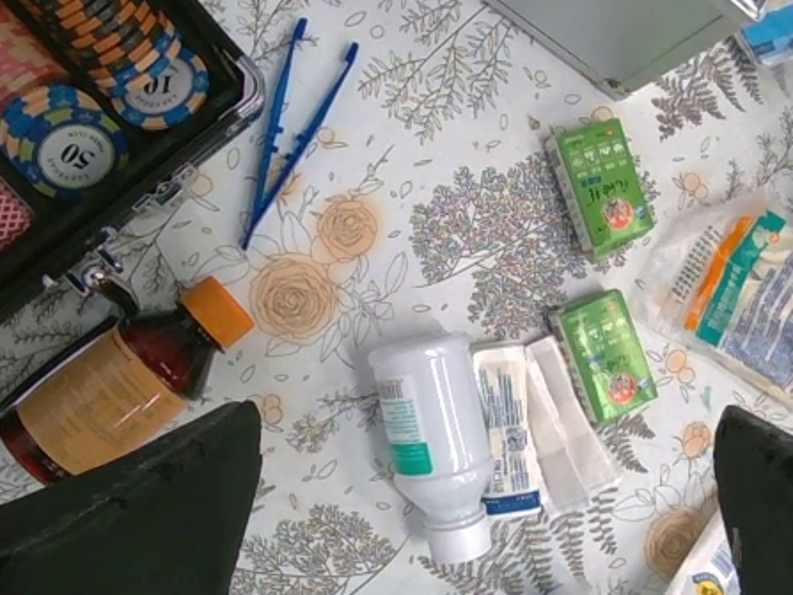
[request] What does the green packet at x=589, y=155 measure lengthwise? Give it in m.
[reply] ~0.059 m.
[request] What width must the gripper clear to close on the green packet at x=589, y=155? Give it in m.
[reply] ~0.038 m.
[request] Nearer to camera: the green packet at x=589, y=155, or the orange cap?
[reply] The orange cap.
